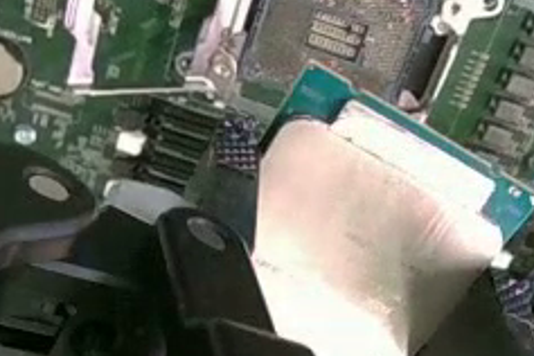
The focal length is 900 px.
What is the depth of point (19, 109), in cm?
33.5
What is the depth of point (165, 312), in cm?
10.0
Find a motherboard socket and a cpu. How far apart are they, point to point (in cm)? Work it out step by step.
Motherboard socket: pixel (345, 7), depth ≈ 31.0 cm
Cpu: pixel (363, 246), depth ≈ 14.7 cm
Difference in the image plane ≈ 9.5 cm
Depth difference = 31.0 − 14.7 = 16.3 cm
Total distance = √(difference in the image plane² + depth difference²) = √(9.5² + 16.3²) = 18.9 cm
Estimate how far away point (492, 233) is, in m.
0.149
